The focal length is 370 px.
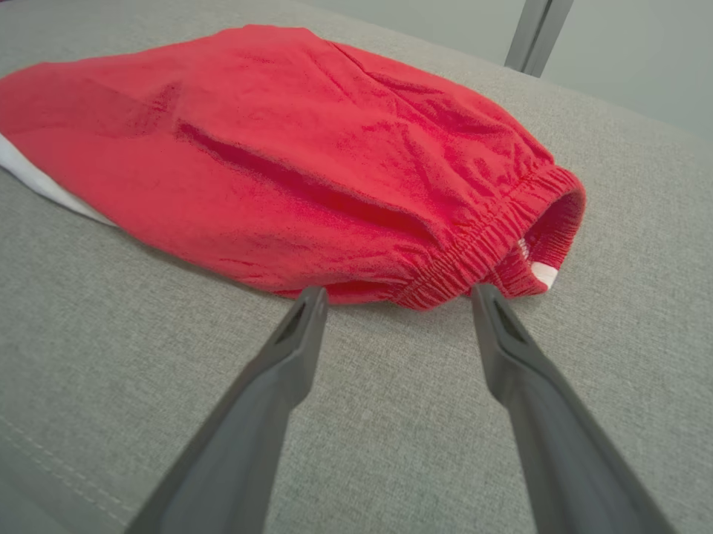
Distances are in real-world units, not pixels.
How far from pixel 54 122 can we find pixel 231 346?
0.186 m

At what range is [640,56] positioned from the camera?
0.555m

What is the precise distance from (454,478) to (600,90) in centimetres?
74.0

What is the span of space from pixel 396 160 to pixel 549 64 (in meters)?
0.658

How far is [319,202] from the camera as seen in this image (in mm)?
175

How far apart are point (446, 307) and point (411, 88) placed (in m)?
0.114

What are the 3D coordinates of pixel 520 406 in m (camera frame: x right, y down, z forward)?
(0.034, 0.029, 0.073)

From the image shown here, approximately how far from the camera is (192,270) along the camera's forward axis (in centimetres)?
19.3

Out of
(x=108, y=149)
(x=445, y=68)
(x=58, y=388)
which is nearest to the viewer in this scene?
(x=58, y=388)

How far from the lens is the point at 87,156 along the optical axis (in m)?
0.214

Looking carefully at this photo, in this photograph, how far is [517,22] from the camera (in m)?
0.619

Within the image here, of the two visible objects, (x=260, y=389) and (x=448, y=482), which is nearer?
(x=260, y=389)

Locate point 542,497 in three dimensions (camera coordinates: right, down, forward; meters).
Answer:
(0.032, 0.040, 0.061)

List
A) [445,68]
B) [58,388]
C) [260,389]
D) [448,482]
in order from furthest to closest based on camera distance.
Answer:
[445,68] → [58,388] → [448,482] → [260,389]

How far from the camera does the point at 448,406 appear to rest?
6.27 inches

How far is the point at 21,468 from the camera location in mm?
161

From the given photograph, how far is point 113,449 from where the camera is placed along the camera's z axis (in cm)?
16.0

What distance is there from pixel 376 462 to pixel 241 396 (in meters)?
0.101

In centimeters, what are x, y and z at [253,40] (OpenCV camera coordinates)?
(-6.0, -13.3, 21.6)

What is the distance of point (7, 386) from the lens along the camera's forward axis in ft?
0.569

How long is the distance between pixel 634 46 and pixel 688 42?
75 mm

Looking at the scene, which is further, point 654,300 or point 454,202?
point 654,300

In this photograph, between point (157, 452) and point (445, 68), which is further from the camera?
point (445, 68)
